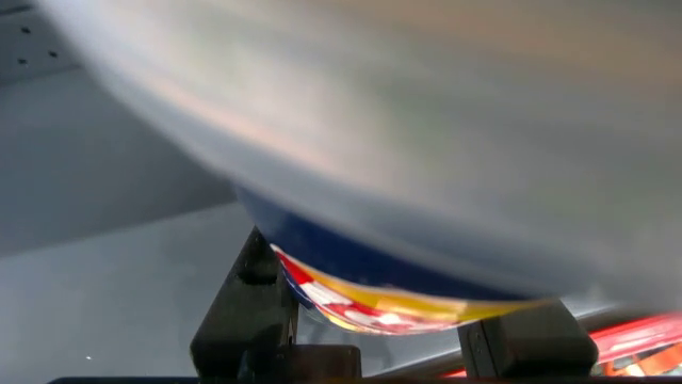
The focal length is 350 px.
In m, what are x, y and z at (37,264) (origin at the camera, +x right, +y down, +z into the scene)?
(-0.190, 0.045, 0.217)

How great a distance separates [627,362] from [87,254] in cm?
32.9

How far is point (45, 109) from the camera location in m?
0.263

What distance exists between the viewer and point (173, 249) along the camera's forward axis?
0.714 feet

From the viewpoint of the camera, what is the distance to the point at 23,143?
0.252 m

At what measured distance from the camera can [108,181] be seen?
237 mm

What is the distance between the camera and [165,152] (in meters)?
0.245

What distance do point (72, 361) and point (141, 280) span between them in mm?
54

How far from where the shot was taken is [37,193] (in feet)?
0.774

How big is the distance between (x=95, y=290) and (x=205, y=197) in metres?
0.084

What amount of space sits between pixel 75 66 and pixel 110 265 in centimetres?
17.0

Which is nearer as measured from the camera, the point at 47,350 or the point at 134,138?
the point at 47,350

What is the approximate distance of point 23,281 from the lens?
21.3cm

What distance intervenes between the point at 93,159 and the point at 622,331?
350 millimetres

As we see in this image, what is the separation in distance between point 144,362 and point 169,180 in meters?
0.112

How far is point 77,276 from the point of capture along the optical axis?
213 mm

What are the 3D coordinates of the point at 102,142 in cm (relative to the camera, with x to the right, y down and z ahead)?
(-17.1, -3.6, 25.0)

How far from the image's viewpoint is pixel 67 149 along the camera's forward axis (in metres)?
0.249

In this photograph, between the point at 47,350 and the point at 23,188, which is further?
the point at 23,188

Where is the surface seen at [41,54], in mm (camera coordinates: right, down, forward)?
(-239, -109, 277)
